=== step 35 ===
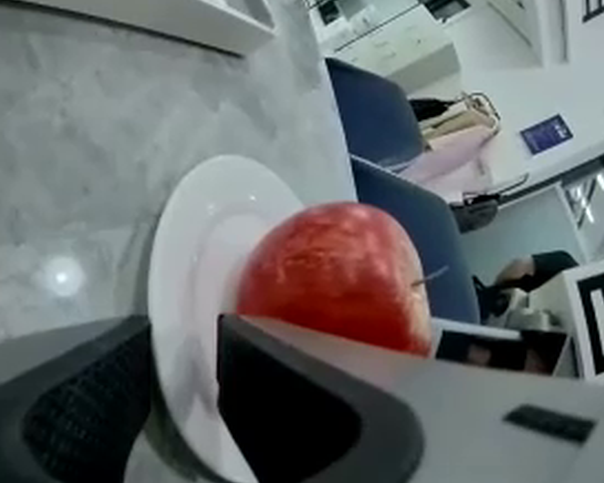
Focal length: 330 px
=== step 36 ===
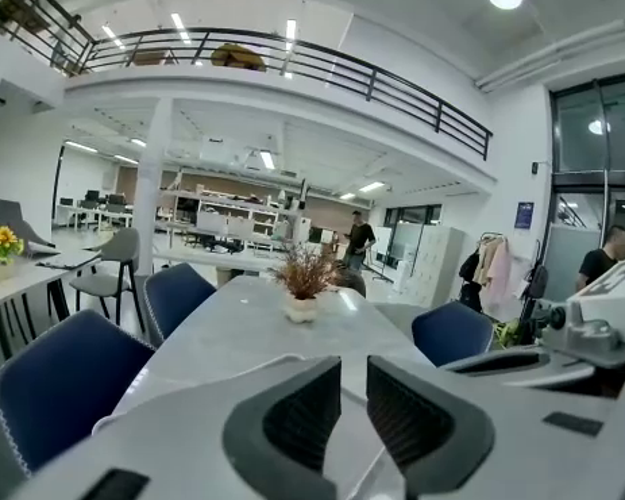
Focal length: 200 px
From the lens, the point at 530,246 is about 79.1 inches away.
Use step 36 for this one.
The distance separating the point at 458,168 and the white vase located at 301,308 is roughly 142.1 inches.
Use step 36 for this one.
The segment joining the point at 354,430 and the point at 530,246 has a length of 144.5 inches.
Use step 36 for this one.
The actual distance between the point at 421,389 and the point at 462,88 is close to 199.4 inches.
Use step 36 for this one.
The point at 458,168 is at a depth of 108.5 inches.
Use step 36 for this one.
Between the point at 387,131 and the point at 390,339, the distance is 114.5 inches.
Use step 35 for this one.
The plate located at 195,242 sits 5.3 inches from the camera.
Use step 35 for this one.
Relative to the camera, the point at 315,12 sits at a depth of 186.8 inches.
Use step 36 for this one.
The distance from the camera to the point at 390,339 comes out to 22.9 inches.
